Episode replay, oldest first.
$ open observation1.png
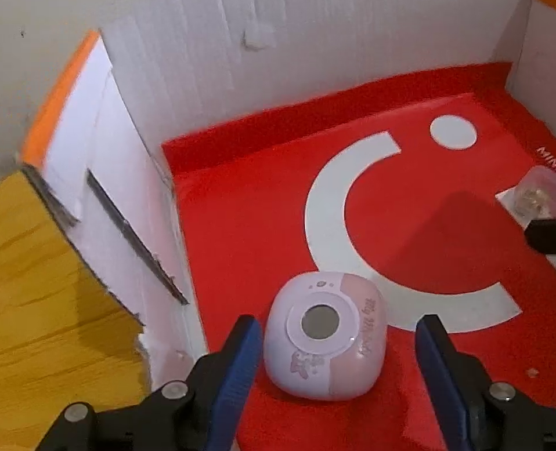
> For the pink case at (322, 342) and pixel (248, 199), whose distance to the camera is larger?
Pixel (248, 199), I'd say.
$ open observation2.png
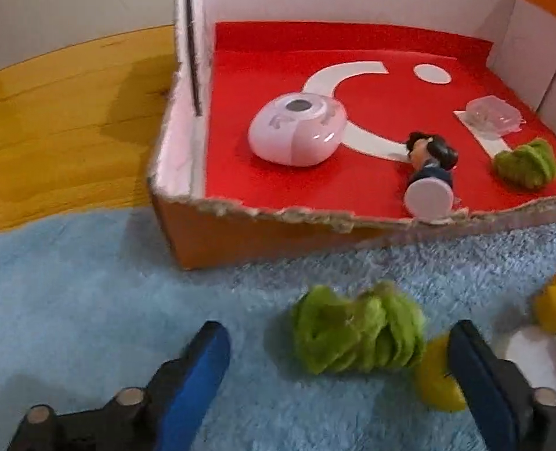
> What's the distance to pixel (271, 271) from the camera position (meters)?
Somewhere near 0.147 m.
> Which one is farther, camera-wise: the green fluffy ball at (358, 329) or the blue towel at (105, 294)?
That's the blue towel.
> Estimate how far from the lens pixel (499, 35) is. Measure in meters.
It's about 0.261 m away.
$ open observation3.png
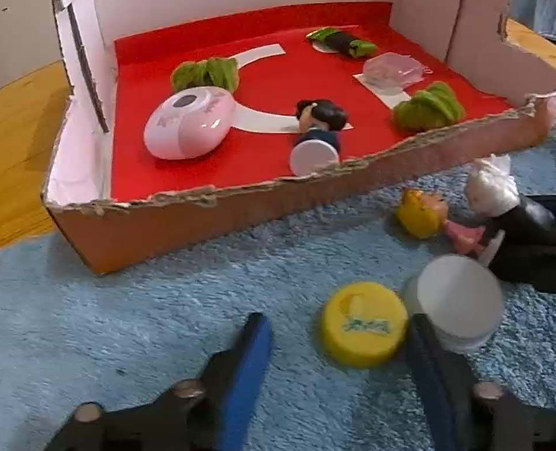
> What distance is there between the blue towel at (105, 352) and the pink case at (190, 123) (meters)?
Best guess: 0.112 m.
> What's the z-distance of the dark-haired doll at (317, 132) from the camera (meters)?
Approximately 0.161 m.
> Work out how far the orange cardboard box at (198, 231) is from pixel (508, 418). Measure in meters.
0.124 m or so.
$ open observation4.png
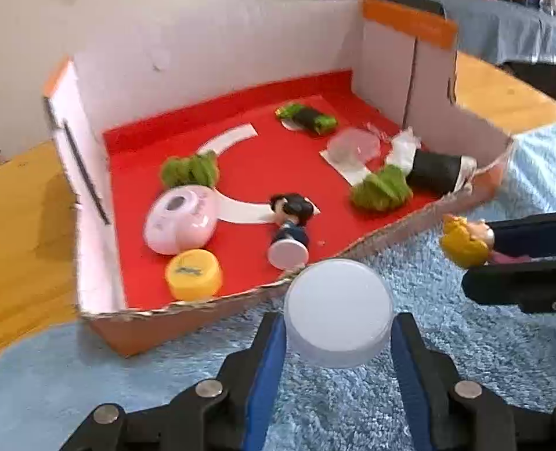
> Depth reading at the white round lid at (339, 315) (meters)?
0.120 m from the camera.
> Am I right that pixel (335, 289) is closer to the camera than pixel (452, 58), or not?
Yes.
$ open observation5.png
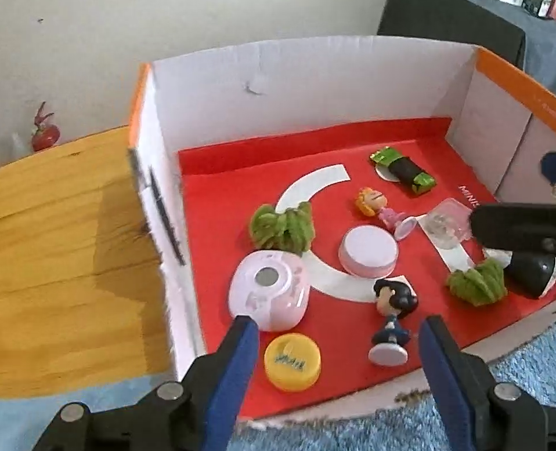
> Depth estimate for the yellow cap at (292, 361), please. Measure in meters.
0.187 m.
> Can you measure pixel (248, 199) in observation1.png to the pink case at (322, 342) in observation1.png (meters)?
Around 0.102 m, point to point.
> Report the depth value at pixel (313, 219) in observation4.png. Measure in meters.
It's about 0.242 m away.
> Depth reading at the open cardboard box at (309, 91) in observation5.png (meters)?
The open cardboard box at (309, 91) in observation5.png sits about 0.290 m away.
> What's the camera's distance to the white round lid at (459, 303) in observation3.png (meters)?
Depth: 0.121 m.
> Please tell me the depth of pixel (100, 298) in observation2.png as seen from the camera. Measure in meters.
Pixel (100, 298) in observation2.png sits about 0.138 m away.
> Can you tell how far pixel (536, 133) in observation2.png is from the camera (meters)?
0.216 m.
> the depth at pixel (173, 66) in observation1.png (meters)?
It's roughly 0.171 m from the lens.
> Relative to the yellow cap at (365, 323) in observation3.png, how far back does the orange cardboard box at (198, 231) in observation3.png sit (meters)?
0.024 m farther.
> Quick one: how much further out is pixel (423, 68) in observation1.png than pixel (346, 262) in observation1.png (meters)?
Close to 0.032 m.
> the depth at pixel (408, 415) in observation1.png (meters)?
It's 0.118 m away.
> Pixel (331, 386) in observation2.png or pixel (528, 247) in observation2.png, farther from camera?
Pixel (528, 247) in observation2.png is the more distant one.
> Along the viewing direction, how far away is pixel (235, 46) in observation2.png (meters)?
Around 0.264 m.
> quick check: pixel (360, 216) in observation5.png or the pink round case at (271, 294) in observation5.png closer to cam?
The nearer one is the pink round case at (271, 294) in observation5.png.
